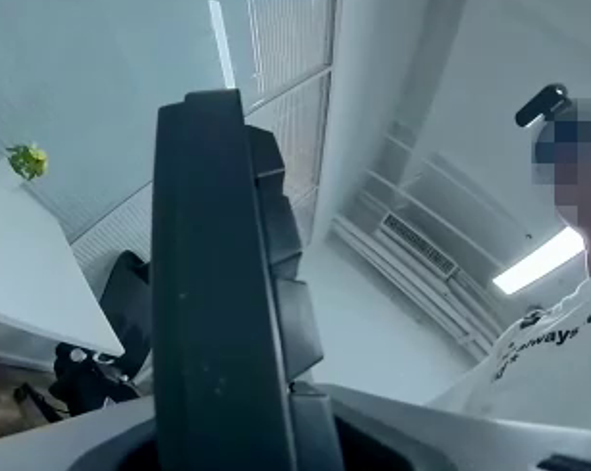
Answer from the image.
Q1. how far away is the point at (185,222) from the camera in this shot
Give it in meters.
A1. 0.070 m

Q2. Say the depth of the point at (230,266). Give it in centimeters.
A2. 6.9 cm

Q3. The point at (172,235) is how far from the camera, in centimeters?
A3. 6.8 cm

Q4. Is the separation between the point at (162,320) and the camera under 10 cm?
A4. yep

